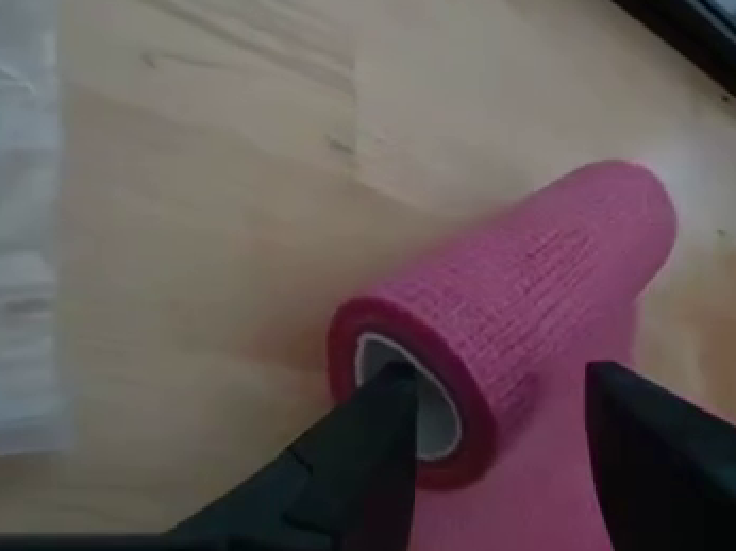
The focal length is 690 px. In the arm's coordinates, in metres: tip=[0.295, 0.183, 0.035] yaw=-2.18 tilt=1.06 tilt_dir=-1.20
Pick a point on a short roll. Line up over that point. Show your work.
Short roll: pixel (517, 301)
Spot straight below the gripper: (494, 395)
Offset right in the image ≈ 0.007 m
Offset up in the image ≈ 0.020 m
Image right, in the arm's axes = (cos(yaw), sin(yaw)) = (cos(-2.18), sin(-2.18)) = (-0.572, -0.820)
Image up, in the arm's axes = (-sin(yaw), cos(yaw)) = (0.820, -0.572)
Move = offset right * image right + offset up * image up = 0.007 * (-0.572, -0.820) + 0.020 * (0.820, -0.572) = (0.012, -0.017) m
Target = tip + move = (0.295, 0.183) + (0.012, -0.017) = (0.307, 0.166) m
Length of the move = sqrt(0.012^2 + (-0.017)^2) = 0.021 m
Lined up already (within 0.02 m)? 0.021 >= 0.02, so no
